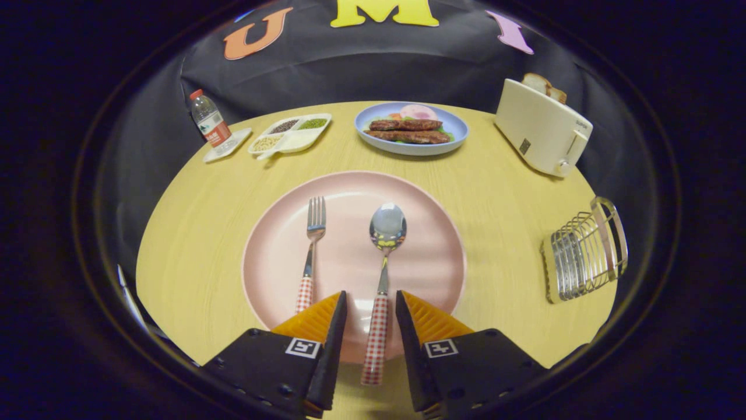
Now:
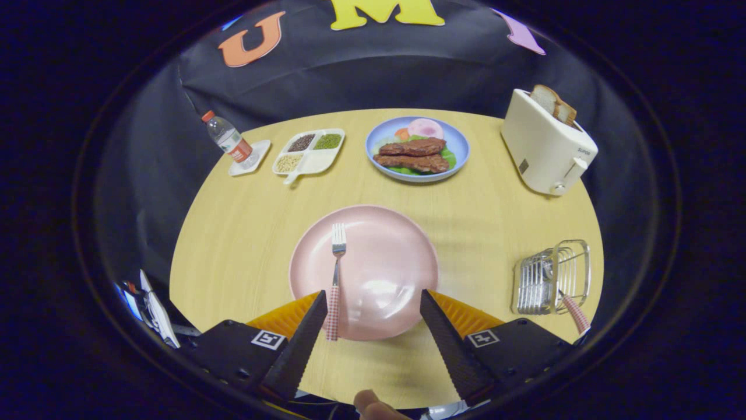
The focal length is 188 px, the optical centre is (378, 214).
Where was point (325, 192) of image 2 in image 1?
[304, 168]
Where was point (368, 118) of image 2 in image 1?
[357, 106]
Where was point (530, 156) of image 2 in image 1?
[529, 135]
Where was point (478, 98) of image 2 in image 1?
[468, 96]
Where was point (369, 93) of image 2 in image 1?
[358, 88]
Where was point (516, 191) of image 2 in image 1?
[521, 171]
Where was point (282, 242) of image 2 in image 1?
[245, 223]
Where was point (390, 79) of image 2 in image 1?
[381, 74]
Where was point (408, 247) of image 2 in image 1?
[411, 221]
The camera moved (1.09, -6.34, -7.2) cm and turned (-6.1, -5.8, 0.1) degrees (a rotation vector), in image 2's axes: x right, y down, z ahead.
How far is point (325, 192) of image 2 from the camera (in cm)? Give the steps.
Match in image 1: (304, 168)
Lens distortion: too large to triangulate
Estimated depth: about 34.1 cm
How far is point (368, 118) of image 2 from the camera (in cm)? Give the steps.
Match in image 1: (357, 106)
Lens distortion: too large to triangulate
Estimated depth: about 46.2 cm
